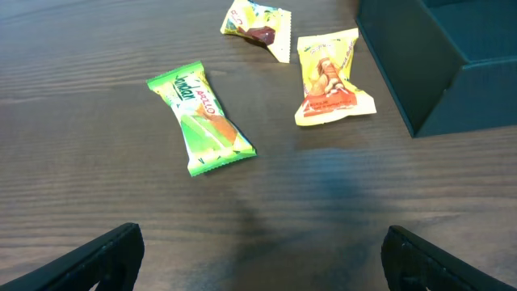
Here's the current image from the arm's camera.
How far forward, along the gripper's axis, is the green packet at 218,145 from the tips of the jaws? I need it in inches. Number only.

4.7

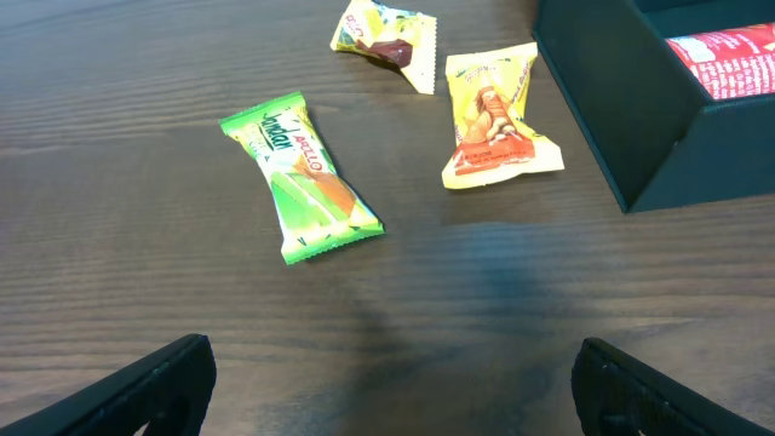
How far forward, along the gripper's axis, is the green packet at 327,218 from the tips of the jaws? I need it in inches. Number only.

4.7

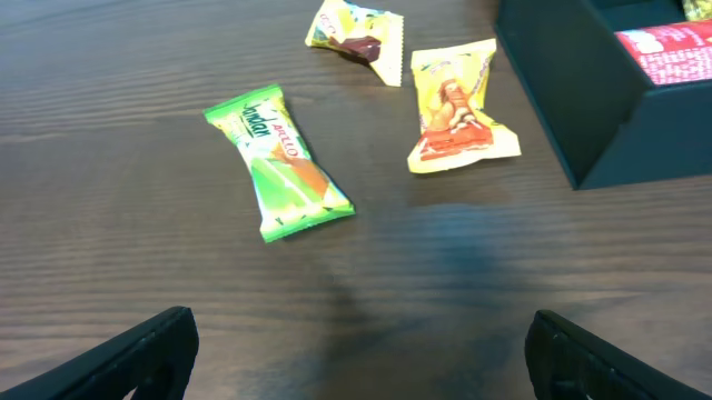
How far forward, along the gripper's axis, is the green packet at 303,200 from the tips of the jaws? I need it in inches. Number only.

4.7

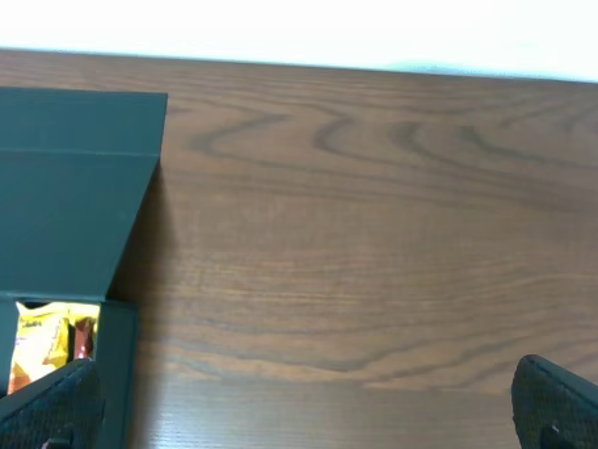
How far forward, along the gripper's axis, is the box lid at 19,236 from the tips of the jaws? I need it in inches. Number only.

10.9

